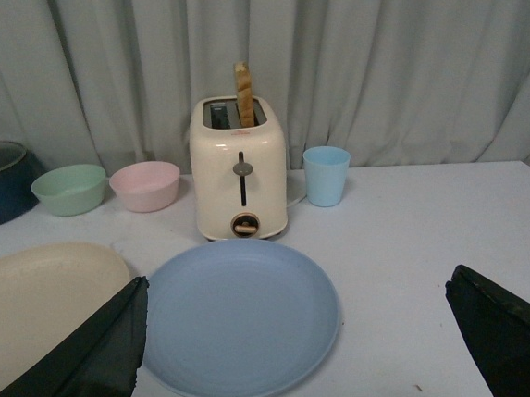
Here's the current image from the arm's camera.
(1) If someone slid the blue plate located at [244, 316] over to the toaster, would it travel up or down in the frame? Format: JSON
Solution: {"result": "up"}
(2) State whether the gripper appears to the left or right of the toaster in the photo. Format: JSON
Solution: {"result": "right"}
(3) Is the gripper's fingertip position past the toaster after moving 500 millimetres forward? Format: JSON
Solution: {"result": true}
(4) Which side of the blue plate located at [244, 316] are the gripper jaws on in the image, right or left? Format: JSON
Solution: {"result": "right"}
